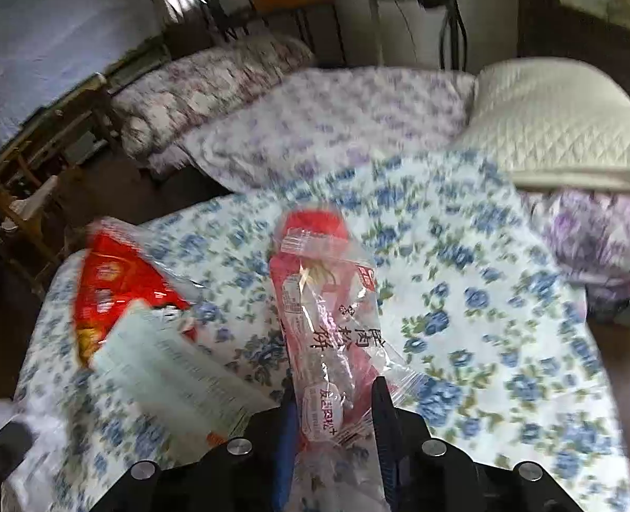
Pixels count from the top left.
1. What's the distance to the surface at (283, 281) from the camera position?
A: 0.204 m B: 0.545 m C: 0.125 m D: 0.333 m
C: 0.125 m
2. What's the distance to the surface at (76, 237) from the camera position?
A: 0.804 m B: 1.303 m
B: 1.303 m
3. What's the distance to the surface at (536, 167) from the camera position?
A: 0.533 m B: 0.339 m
B: 0.339 m
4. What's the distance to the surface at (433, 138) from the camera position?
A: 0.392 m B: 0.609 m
B: 0.609 m
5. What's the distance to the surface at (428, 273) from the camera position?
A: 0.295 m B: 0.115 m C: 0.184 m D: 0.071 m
C: 0.184 m
